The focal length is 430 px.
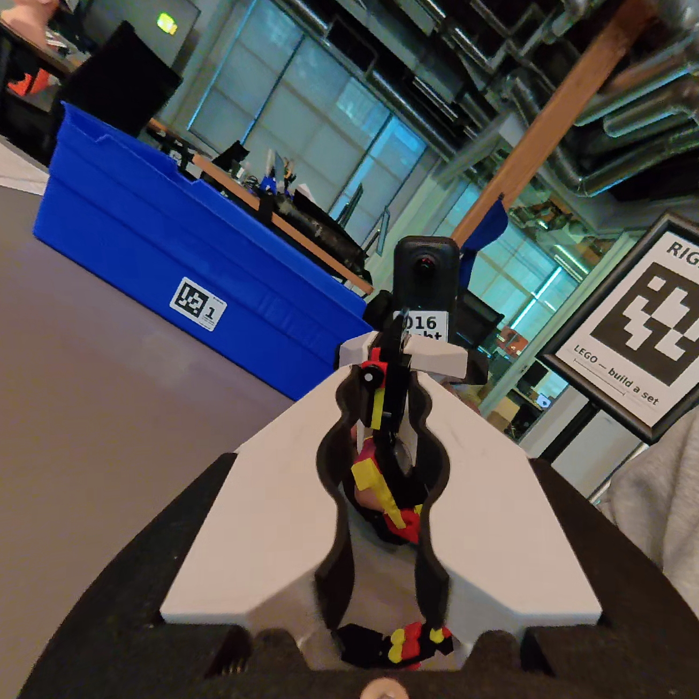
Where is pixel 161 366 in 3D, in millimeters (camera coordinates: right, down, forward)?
(-130, 19, 323)

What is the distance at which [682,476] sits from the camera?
11.24 inches

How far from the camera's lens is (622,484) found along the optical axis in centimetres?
34.5

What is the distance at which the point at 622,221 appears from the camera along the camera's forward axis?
389.3 cm

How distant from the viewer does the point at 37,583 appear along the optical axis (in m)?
0.141

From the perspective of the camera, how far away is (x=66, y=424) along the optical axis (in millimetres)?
216

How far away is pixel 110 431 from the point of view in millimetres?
229

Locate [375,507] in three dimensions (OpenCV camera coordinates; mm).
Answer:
(18, 105, 262)

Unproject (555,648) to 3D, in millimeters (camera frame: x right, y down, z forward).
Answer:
(29, 42, 51)

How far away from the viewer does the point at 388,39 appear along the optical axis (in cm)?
490.4

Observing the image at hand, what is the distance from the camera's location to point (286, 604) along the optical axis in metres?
0.061

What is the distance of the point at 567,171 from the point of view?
3.792 meters
